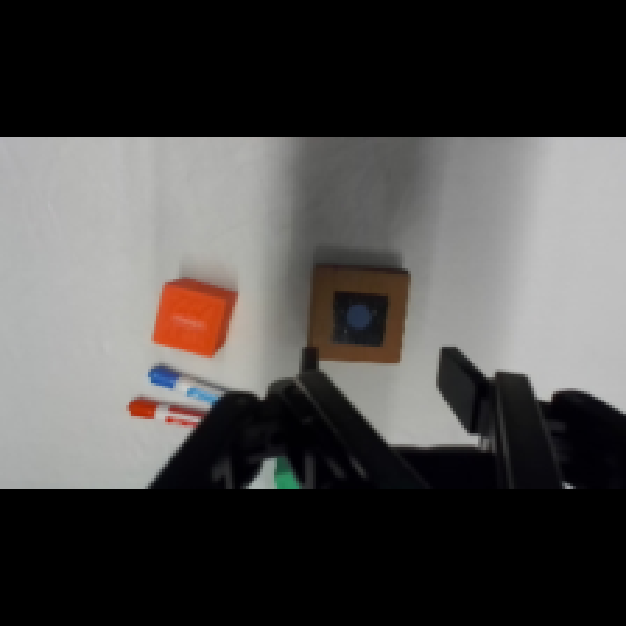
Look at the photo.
(1) The block at (356, 314): how wide? A rough figure will do.
Solution: approx. 0.09 m
(2) For the log: distance between the block at (356, 314) and the blue-and-white marker at (160, 375)? A rough figure will do.
Solution: approx. 0.21 m
